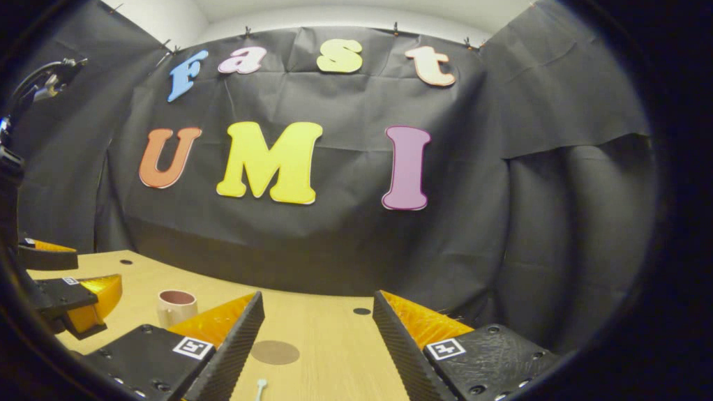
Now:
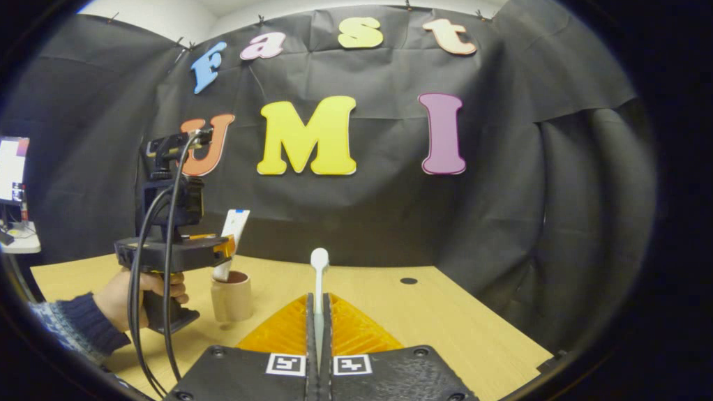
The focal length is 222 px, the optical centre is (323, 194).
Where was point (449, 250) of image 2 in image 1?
[405, 282]
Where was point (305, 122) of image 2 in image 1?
[269, 146]
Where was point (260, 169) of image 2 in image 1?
[220, 190]
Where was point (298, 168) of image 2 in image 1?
[257, 193]
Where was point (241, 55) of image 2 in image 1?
[219, 67]
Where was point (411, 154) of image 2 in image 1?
[371, 188]
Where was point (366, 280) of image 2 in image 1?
[317, 309]
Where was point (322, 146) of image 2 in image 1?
[283, 172]
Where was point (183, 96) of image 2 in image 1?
[156, 102]
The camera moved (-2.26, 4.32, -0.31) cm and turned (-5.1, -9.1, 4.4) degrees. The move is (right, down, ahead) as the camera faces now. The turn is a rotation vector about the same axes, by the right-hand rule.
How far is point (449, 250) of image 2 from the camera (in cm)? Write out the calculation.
Same point in image 1: (405, 282)
Lens distortion: too large to triangulate
Estimated depth ≈ 67.5 cm
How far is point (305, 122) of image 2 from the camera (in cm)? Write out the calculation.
Same point in image 1: (269, 146)
Lens distortion: too large to triangulate
Estimated depth ≈ 77.1 cm
